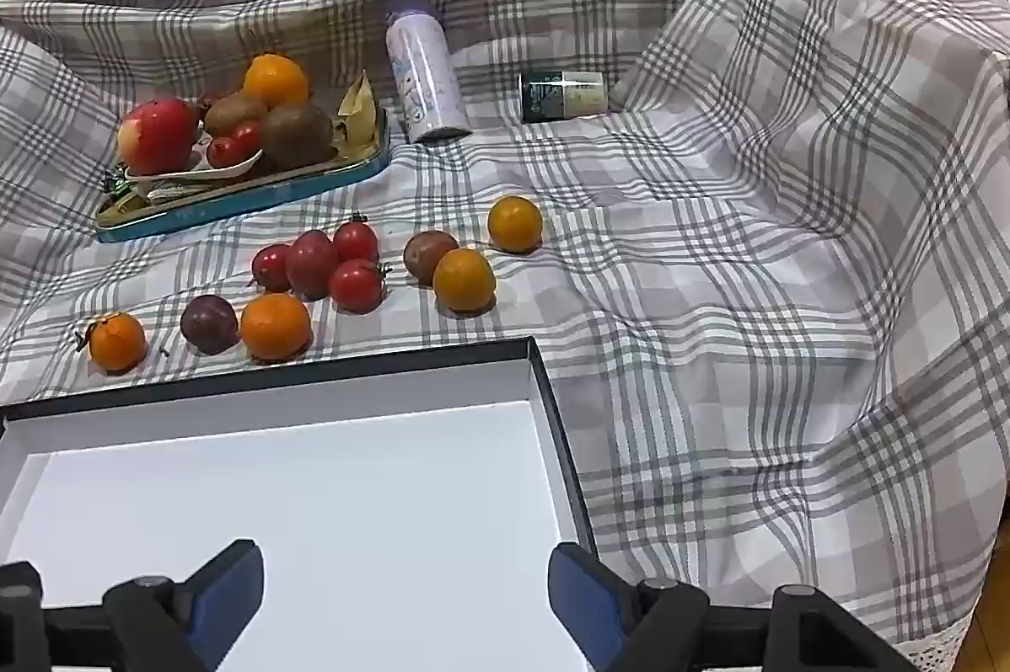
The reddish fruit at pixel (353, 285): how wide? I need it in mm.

Approx. 36 mm

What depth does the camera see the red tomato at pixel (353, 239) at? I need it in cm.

Approx. 43.9 cm

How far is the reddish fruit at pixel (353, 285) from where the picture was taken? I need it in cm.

Approx. 40.6 cm

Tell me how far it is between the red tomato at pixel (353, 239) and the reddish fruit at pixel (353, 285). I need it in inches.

Approx. 2.1 in

